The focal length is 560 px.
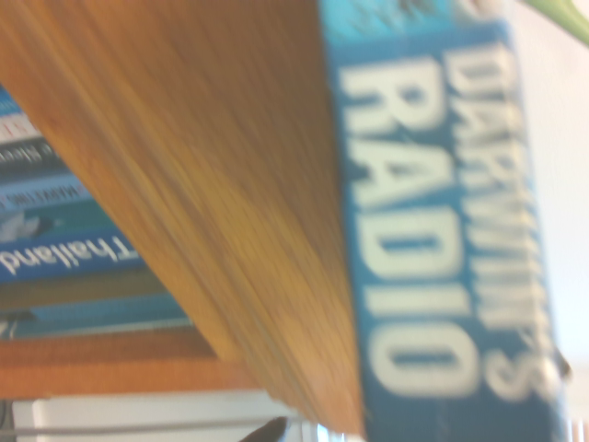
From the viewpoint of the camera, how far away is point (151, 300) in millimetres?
289

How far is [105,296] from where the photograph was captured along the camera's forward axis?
295 millimetres

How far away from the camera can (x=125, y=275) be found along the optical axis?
0.29m

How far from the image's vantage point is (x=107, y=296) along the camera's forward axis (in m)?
0.29

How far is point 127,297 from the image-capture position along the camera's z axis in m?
0.29

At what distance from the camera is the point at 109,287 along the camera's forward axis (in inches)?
11.59

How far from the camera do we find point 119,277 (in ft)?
0.96

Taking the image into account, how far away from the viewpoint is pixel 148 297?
0.29m
